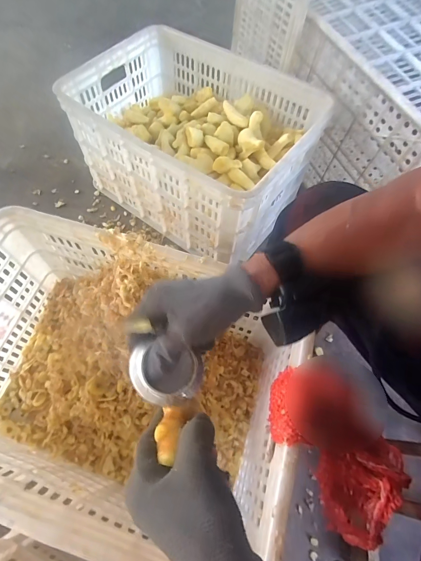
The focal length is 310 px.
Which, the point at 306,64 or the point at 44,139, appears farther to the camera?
the point at 44,139

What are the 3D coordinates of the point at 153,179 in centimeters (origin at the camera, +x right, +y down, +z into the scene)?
(-12.5, -21.6, 65.0)

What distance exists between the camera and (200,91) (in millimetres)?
798

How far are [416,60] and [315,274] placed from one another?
2.061 ft

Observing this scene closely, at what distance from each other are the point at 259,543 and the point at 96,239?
1.424 feet

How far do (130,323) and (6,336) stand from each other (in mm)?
456

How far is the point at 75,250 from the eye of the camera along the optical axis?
1.762ft

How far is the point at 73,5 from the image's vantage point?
1191mm

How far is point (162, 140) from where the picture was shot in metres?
0.723

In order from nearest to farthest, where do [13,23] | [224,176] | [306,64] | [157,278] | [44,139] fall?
[157,278] < [224,176] < [306,64] < [44,139] < [13,23]

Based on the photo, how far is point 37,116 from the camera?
39.37 inches

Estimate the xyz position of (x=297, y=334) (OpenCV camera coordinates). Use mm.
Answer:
(70, 43, 259)

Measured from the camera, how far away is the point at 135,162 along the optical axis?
63.8cm

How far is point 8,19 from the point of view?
1.245m

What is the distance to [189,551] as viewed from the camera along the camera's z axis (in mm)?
186

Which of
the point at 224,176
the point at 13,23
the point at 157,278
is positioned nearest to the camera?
the point at 157,278

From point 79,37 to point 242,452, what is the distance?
1554 mm

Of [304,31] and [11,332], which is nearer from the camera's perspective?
[11,332]

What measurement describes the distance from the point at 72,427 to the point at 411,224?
615 millimetres

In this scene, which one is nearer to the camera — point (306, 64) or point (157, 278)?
point (157, 278)

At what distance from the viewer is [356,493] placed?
365 millimetres

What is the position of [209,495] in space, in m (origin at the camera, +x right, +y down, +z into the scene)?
(-0.001, 0.134, 0.197)

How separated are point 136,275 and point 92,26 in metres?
1.311
